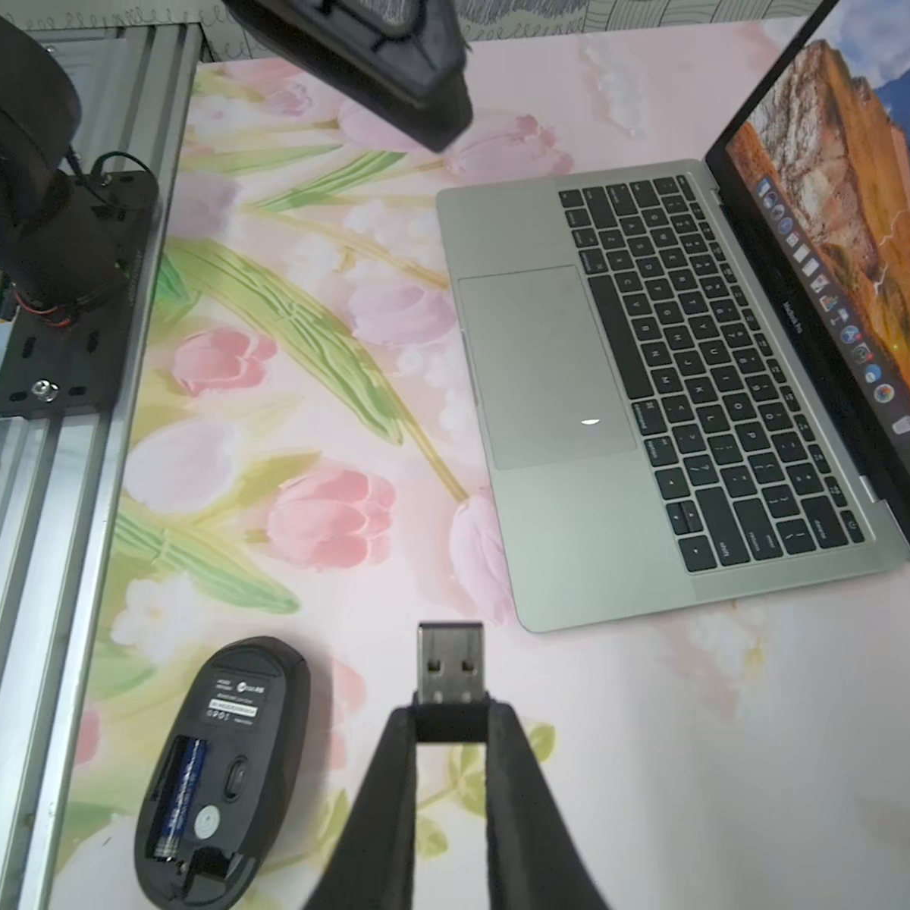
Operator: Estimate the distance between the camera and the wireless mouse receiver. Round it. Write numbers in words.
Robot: Four inches.
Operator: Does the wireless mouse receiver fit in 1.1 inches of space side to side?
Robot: Yes.
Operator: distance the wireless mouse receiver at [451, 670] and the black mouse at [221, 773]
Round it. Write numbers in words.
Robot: Seven inches.
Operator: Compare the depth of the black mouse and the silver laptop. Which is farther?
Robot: The silver laptop.
